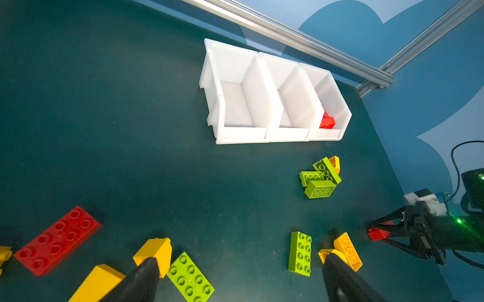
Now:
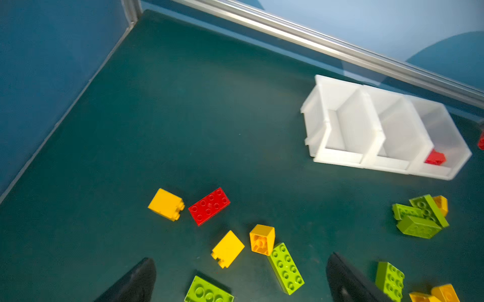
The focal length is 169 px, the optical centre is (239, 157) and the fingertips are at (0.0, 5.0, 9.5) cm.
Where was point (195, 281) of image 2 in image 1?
out of view
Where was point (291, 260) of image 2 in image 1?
[196, 269]
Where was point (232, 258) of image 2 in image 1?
out of view
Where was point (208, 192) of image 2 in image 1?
[57, 219]
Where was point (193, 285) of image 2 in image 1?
out of view
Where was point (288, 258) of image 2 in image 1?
[191, 269]
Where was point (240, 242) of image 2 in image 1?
[116, 275]
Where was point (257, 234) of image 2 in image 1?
[141, 256]
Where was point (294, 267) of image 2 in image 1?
[200, 276]
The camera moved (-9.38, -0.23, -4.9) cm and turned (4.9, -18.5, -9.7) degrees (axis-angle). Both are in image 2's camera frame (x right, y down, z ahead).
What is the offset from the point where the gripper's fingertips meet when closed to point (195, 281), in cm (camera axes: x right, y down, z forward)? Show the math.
Match in image 1: out of view, so can't triangulate
Estimated depth ≈ 24.2 cm
Right of the camera ≈ -6.4 cm
Down from the camera ≈ 16.5 cm
From the fingertips = (right, down, depth) − fingertips = (-6.4, 16.5, 24.2) − (0.0, 5.0, 9.5) = (-6.4, 11.5, 14.7) cm
If I closed now, would that point be between the fingertips? no
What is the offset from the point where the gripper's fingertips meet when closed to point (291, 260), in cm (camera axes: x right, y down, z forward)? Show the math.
Match in image 1: (196, 269)
Lens distortion: small
Without the rotation = (196, 269) rotated by (-4.9, 18.5, 9.7) degrees = (231, 280)
Disparity in x = 231 − 291 = -60 px
Pixels from centre = 231 − 239 = -8 px
Depth = (focal length × move right − pixels from centre × move ahead) ÷ disparity = (169 × (-9.38) − (-8) × (-4.9)) ÷ (-60) = (-1585.22 − 39.2) ÷ (-60) = -1624.42 ÷ (-60) = 27.1 cm
Right of the camera ≈ 8.4 cm
Down from the camera ≈ 15.3 cm
From the fingertips = (right, down, depth) − fingertips = (8.4, 15.3, 27.1) − (0.0, 5.0, 9.5) = (8.4, 10.3, 17.6) cm
If I closed now, would that point be between the fingertips? no
